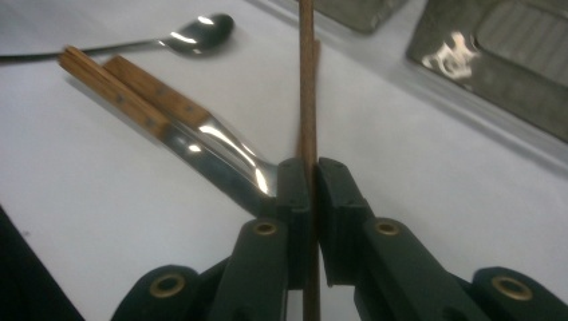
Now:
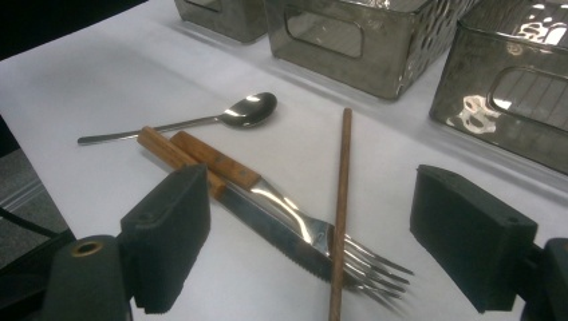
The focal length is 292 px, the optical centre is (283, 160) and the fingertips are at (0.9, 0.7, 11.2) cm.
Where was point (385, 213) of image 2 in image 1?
[348, 159]
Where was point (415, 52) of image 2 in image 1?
out of view
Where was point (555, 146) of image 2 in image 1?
[528, 94]
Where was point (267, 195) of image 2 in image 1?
[217, 136]
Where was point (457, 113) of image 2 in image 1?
[435, 52]
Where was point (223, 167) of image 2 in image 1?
[165, 102]
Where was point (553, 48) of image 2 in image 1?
out of view
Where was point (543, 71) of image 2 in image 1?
[533, 3]
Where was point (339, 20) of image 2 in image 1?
out of view
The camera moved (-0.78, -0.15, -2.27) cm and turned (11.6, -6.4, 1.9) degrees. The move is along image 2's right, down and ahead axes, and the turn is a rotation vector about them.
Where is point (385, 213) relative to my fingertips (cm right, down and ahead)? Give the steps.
Same point in image 1: (348, 159)
Lens distortion: small
Without the rotation = (348, 159) rotated by (-11.6, 6.4, -1.9) degrees = (386, 217)
Shift in y = 217 - 213 = 4 px, too small to triangulate
Depth by eye ≈ 18.6 cm
Right of the camera = (x - centre x) × depth / focal length = (385 - 283) × 18.6 / 292 = 6.5 cm
Down from the camera = (y - centre y) × depth / focal length = (213 - 160) × 18.6 / 292 = 3.4 cm
Offset = (right, down, depth) - fingertips = (6.5, 3.4, 18.6) - (0.9, 0.7, 11.2) = (5.6, 2.7, 7.4) cm
Between the fingers? no
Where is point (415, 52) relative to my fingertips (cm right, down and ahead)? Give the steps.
Same point in image 1: out of view, so can't triangulate
Depth by eye ≈ 22.8 cm
Right of the camera = (x - centre x) × depth / focal length = (415 - 283) × 22.8 / 292 = 10.3 cm
Down from the camera = (y - centre y) × depth / focal length = (52 - 160) × 22.8 / 292 = -8.4 cm
Offset = (right, down, depth) - fingertips = (10.3, -8.4, 22.8) - (0.9, 0.7, 11.2) = (9.4, -9.1, 11.6) cm
Between the fingers? no
